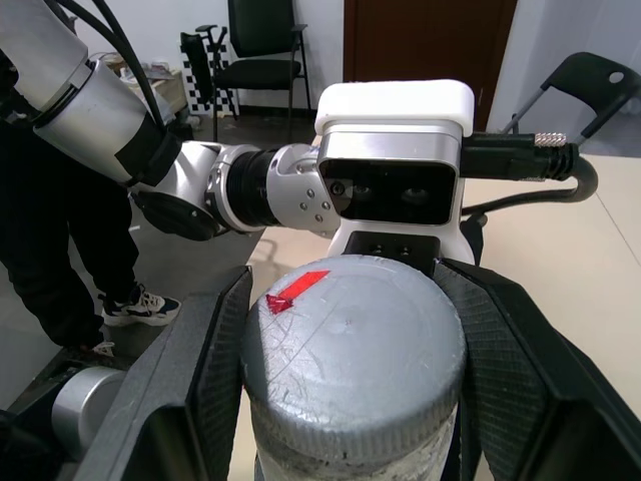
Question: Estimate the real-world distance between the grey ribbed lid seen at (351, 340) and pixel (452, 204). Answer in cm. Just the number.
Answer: 7

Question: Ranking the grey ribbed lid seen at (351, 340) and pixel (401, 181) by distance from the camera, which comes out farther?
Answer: pixel (401, 181)

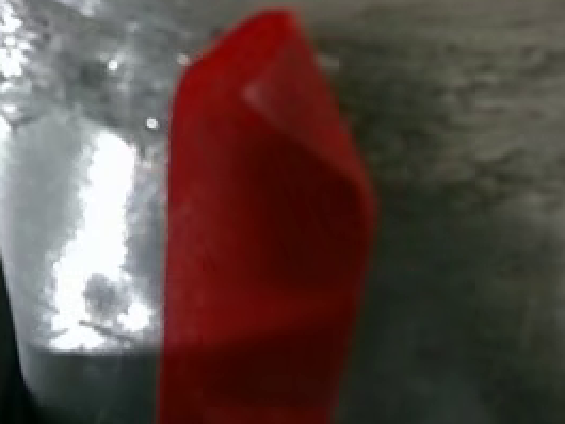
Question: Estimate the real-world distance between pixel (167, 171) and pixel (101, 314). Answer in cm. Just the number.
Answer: 1

